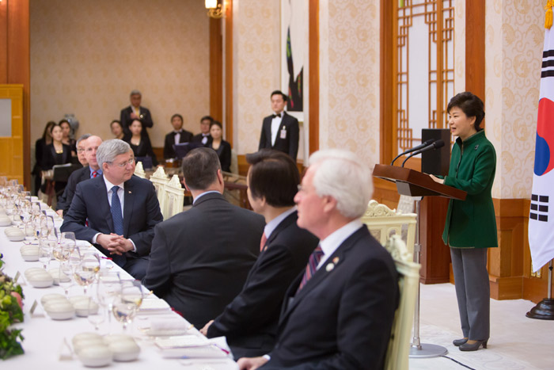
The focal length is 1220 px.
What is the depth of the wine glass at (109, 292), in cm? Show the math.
Edges: (118, 271), (108, 321)
True span ≈ 18.0 cm
Apparent span = sqrt((118 - 108)^2 + (321 - 271)^2) = 51 px
Depth = focal length * true span / apparent span = 1220 * 18.0 / 51 = 430.6 cm
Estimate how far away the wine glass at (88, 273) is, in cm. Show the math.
Edges: (96, 254), (78, 284)
True span ≈ 14.4 cm
Apparent span = sqrt((96 - 78)^2 + (284 - 254)^2) = 35 px
Depth = focal length * true span / apparent span = 1220 * 14.4 / 35 = 501.9 cm
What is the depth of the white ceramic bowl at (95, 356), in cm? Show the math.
Edges: (78, 357), (112, 355)
True span ≈ 9.8 cm
Apparent span = sqrt((112 - 78)^2 + (357 - 355)^2) = 34 px
Depth = focal length * true span / apparent span = 1220 * 9.8 / 34 = 351.6 cm
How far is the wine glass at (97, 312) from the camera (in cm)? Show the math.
Edges: (89, 298), (97, 330)
True span ≈ 11.8 cm
Apparent span = sqrt((97 - 89)^2 + (330 - 298)^2) = 33 px
Depth = focal length * true span / apparent span = 1220 * 11.8 / 33 = 436.2 cm
